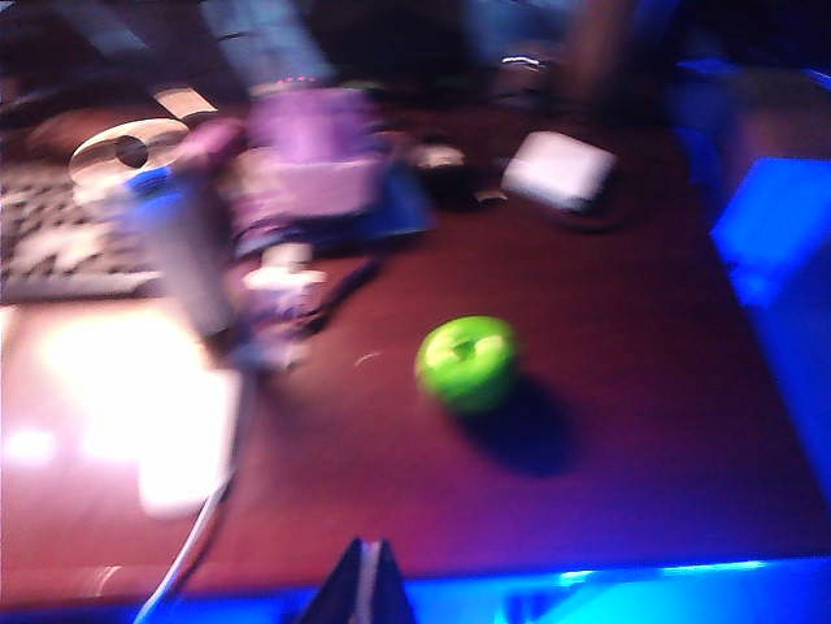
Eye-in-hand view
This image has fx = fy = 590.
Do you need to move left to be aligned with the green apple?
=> No.
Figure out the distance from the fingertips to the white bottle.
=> 42.5 cm.
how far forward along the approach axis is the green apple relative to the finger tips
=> 33.1 cm.
